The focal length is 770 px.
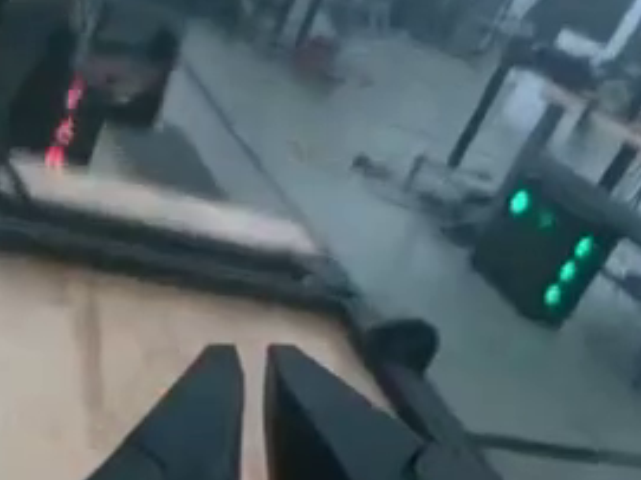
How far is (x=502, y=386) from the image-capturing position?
287.0 cm

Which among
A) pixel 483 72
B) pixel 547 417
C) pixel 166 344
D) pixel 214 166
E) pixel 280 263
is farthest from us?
pixel 483 72

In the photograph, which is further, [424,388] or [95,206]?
[95,206]

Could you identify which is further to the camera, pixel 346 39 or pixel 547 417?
pixel 346 39

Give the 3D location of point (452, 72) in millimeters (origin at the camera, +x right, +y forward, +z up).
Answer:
(719, 4580, 952)

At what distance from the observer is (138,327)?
544 mm

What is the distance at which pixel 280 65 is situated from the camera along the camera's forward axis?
457.2cm

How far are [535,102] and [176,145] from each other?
197.2cm

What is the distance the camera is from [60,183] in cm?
66.8

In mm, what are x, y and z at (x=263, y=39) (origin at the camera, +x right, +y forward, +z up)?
(-352, 4512, 1173)

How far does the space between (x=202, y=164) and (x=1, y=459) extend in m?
3.346

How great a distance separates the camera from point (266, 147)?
429.6 centimetres

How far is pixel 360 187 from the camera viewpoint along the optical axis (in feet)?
14.633

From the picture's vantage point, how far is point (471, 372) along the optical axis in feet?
9.484

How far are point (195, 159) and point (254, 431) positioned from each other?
329.1cm

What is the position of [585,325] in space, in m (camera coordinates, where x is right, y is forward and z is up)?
(1.216, 3.857, -0.406)

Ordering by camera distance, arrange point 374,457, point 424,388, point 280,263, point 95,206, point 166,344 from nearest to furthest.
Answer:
point 374,457 < point 166,344 < point 424,388 < point 95,206 < point 280,263

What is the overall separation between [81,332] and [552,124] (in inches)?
157.98

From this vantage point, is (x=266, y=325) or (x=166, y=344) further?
(x=266, y=325)

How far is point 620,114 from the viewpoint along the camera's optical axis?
4142mm

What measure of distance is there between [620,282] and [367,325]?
11.308 ft

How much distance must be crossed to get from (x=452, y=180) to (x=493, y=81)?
1.919ft

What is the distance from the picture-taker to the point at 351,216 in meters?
3.956
